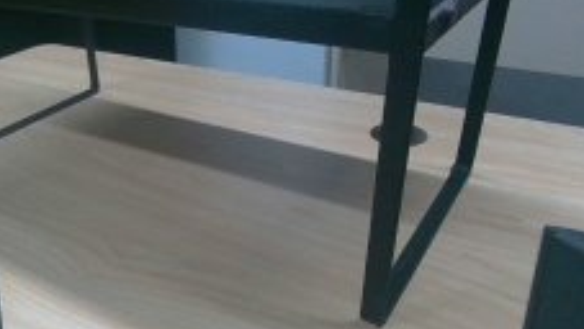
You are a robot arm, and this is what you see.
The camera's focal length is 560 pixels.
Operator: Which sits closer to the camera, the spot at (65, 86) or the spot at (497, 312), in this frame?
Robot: the spot at (497, 312)
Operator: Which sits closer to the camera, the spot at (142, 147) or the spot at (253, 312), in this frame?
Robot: the spot at (253, 312)
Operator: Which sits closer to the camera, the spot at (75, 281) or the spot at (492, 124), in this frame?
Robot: the spot at (75, 281)
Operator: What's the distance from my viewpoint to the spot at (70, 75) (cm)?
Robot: 73.3 cm
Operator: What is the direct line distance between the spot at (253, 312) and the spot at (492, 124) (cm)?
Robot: 36.4 cm
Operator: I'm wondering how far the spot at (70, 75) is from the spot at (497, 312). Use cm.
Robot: 60.7 cm
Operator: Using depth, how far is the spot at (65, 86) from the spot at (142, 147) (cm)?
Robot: 23.0 cm
